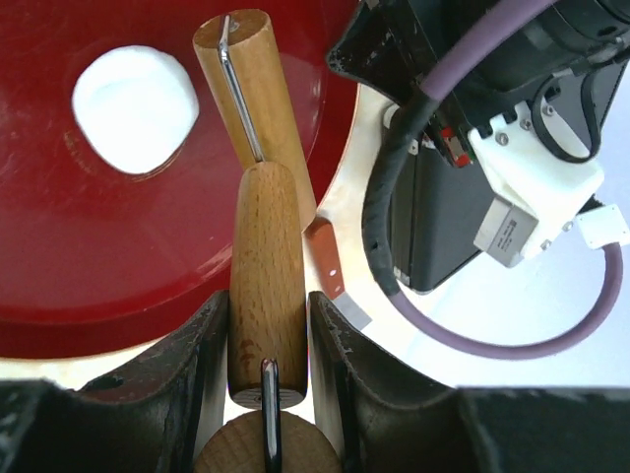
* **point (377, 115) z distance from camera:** 36 centimetres
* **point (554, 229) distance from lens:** 21 centimetres
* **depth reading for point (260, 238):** 14 centimetres
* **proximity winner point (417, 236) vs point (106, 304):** Point (106, 304)
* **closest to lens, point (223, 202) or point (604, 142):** Point (223, 202)
